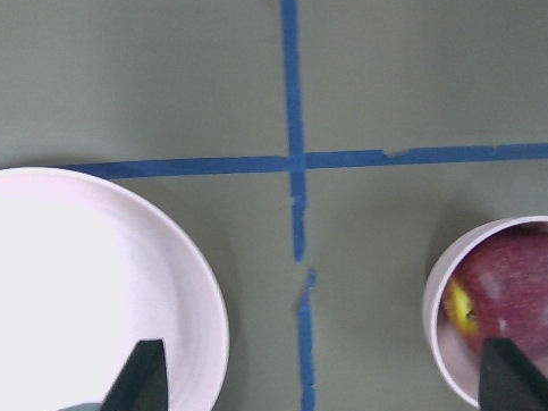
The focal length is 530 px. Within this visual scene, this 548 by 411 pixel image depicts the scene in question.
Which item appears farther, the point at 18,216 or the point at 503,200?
the point at 503,200

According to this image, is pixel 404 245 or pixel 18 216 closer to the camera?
pixel 18 216

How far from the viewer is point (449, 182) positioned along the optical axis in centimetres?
33.4

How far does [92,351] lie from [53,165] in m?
0.116

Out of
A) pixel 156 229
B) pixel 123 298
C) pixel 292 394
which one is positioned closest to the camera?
pixel 156 229

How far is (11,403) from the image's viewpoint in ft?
1.071

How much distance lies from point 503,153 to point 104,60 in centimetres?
24.7

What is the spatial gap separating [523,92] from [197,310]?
0.791ft

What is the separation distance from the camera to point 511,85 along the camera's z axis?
1.075ft

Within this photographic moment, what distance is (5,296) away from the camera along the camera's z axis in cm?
31.7

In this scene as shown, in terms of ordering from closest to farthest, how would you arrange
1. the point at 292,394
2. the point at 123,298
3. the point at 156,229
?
the point at 156,229 → the point at 123,298 → the point at 292,394

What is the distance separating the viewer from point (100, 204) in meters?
0.305

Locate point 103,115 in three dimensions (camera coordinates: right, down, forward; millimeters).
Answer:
(-98, -52, 311)

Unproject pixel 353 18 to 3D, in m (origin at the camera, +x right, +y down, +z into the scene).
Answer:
(0.046, -0.109, 0.314)

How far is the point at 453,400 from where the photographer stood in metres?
0.357

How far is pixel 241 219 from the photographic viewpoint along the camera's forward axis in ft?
1.071

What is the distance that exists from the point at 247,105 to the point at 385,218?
0.110m

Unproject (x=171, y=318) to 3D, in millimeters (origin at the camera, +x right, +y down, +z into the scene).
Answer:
(-63, 70, 327)

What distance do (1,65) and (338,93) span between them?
0.631 feet

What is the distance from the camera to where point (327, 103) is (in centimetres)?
32.0

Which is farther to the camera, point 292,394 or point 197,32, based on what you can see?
point 292,394

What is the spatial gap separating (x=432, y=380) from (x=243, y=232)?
0.165m

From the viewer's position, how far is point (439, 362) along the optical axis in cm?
29.1
